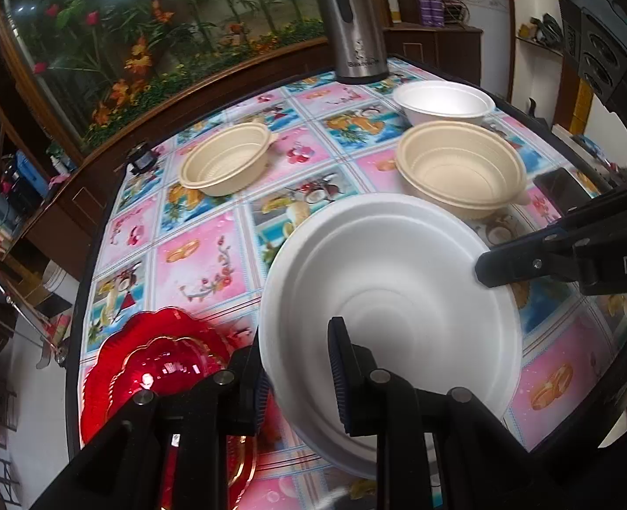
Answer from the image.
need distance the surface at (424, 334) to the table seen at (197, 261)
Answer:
26.1 centimetres
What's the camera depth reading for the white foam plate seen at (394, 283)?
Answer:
15.1 centimetres
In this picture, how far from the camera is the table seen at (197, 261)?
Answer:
30.1 centimetres
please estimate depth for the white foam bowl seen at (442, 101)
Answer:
35.1 centimetres
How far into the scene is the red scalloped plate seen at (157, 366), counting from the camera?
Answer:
21.0 centimetres
